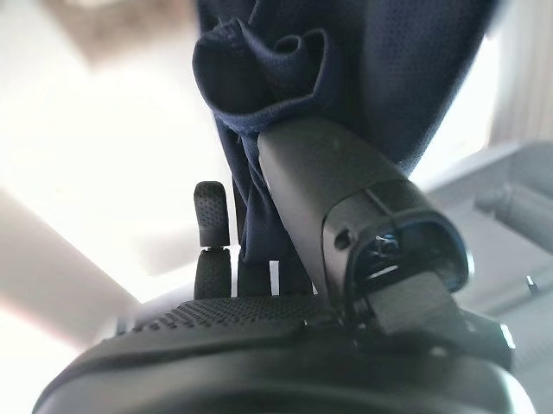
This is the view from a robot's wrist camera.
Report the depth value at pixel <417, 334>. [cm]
Approximately 4.8 centimeters.
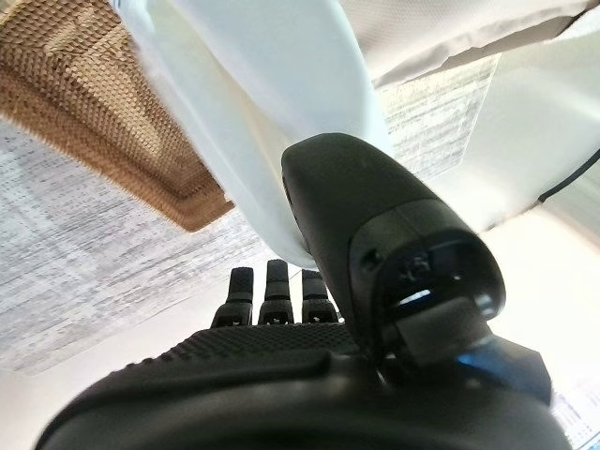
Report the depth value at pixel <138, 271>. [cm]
Approximately 109.1 centimeters.
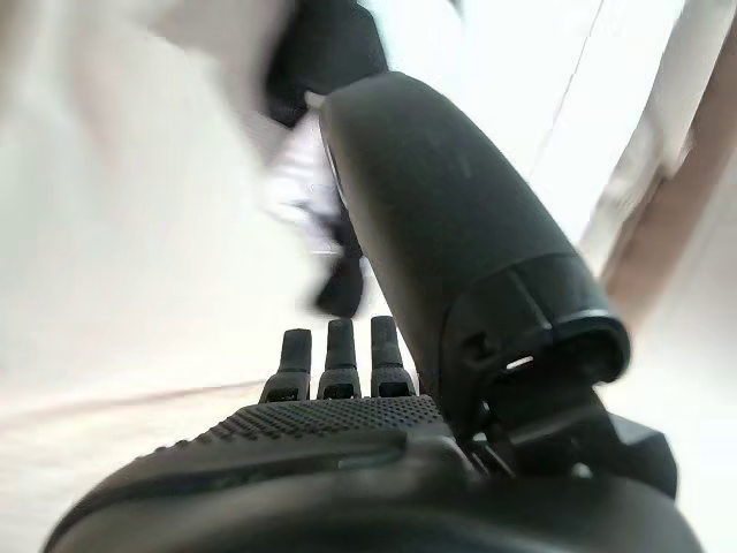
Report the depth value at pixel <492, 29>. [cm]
Approximately 38.7 centimeters.
